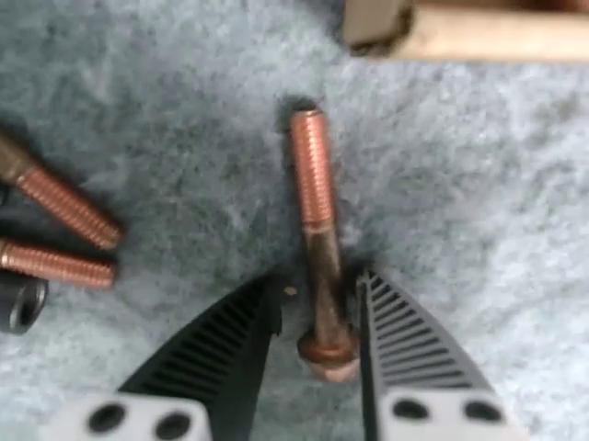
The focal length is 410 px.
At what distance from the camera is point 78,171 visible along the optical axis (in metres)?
0.104

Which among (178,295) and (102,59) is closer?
(102,59)

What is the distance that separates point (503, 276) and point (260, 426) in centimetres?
8.9

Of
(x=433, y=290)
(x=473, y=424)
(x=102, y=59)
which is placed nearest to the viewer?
(x=473, y=424)

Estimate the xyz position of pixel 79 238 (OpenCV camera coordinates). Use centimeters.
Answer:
(-5.8, 0.5, 11.2)

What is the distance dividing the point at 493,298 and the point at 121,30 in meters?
0.115

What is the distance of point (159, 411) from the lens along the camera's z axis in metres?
0.074

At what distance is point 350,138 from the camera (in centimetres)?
10.0

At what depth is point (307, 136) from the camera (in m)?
0.095

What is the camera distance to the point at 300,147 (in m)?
0.097

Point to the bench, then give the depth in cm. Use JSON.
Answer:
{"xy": [460, 184], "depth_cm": 10.3}

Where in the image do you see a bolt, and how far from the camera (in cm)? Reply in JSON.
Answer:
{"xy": [313, 193], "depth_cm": 10.1}

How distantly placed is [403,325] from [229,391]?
1.65 inches

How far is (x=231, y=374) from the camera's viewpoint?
0.298ft

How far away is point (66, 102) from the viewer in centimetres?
9.8

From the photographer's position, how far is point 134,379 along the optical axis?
88 millimetres

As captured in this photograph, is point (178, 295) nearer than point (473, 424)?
No

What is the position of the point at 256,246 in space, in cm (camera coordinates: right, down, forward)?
(-1.0, 0.7, 11.2)

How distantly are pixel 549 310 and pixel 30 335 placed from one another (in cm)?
15.1
